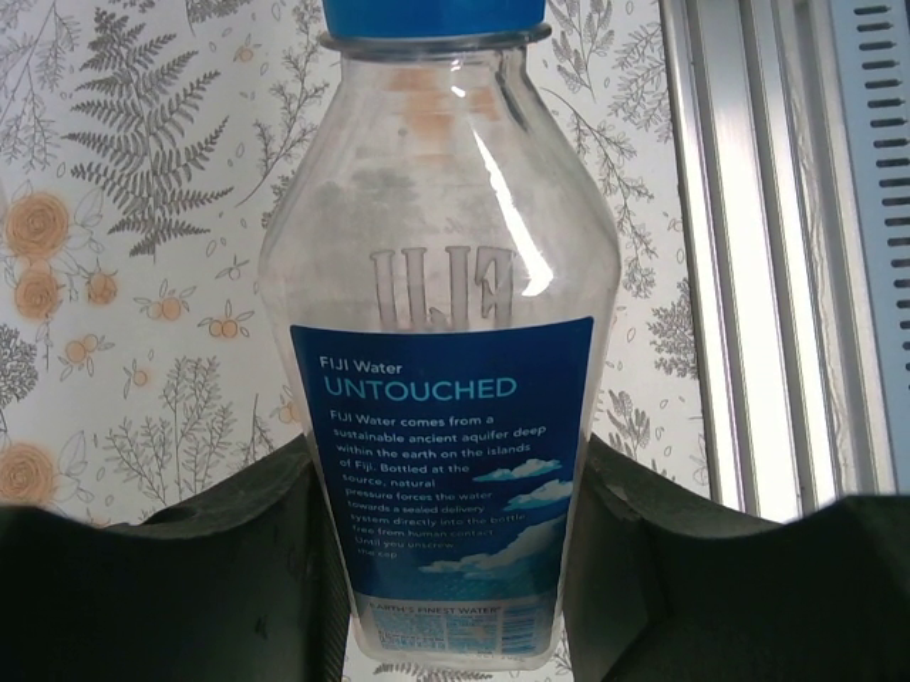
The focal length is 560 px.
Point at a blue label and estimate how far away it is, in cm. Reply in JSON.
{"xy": [450, 432], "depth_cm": 7.9}
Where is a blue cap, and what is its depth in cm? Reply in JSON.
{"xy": [413, 24], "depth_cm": 6.6}
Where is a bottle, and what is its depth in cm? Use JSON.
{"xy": [441, 262], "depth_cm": 7.0}
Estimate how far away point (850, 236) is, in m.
0.297
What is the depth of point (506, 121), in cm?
7.2
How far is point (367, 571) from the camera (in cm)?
10.0
